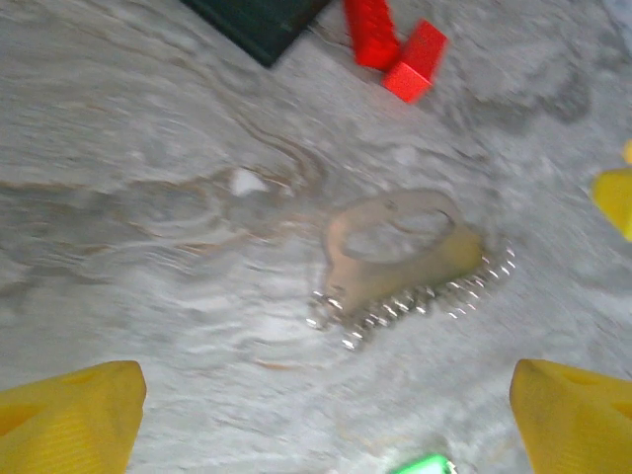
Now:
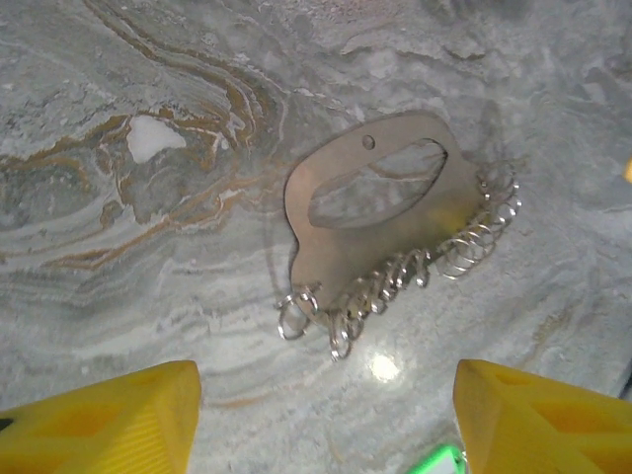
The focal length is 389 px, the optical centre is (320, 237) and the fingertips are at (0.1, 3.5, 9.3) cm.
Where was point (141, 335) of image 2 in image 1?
[219, 302]
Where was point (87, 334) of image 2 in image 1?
[188, 293]
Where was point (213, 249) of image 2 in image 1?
[273, 257]
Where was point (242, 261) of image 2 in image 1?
[290, 269]
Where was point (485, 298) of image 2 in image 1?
[480, 340]
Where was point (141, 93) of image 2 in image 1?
[244, 156]
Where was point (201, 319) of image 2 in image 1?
[258, 301]
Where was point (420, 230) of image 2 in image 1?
[425, 273]
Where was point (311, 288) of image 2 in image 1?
[337, 297]
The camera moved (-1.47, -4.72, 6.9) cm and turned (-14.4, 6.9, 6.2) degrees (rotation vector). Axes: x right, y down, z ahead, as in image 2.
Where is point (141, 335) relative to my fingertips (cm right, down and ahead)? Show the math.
Same point in image 1: (219, 302)
Lens distortion: small
Corrected for the turn = (219, 302) rotated by (14.4, -6.9, -6.2) degrees = (171, 218)
Shift in y = 218 − 335 = -117 px
Pixels from centre = 218 − 237 = -19 px
Depth = (focal length × move down − pixels from centre × move ahead) ÷ shift = (389 × (-4.72) − (-19) × 6.9) ÷ (-117) = (-1836.08 − (-131.1)) ÷ (-117) = -1704.98 ÷ (-117) = 14.6 cm
Right of the camera = (x − centre x) × depth ÷ focal length = (141 − 320) × 14.6 ÷ 389 = -6.7 cm
Down from the camera = (y − centre y) × depth ÷ focal length = (335 − 237) × 14.6 ÷ 389 = 3.7 cm
From the fingertips = (right, down, depth) − fingertips = (-6.7, 3.7, 14.6) − (0.1, 3.5, 9.3) = (-6.8, 0.2, 5.3) cm
Between the fingers? no
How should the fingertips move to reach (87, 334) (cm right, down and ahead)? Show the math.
Same point in image 1: (188, 293)
Lens distortion: small
Corrected for the turn = (188, 293) rotated by (14.4, -6.9, -6.2) degrees = (137, 212)
Shift in y = 212 − 334 = -122 px
Pixels from centre = 212 − 237 = -25 px
Depth = (focal length × move down − pixels from centre × move ahead) ÷ shift = (389 × (-4.72) − (-25) × 6.9) ÷ (-122) = (-1836.08 − (-172.5)) ÷ (-122) = -1663.58 ÷ (-122) = 13.6 cm
Right of the camera = (x − centre x) × depth ÷ focal length = (87 − 320) × 13.6 ÷ 389 = -8.1 cm
Down from the camera = (y − centre y) × depth ÷ focal length = (334 − 237) × 13.6 ÷ 389 = 3.4 cm
From the fingertips = (right, down, depth) − fingertips = (-8.1, 3.4, 13.6) − (0.1, 3.5, 9.3) = (-8.2, -0.1, 4.3) cm
Between the fingers? no
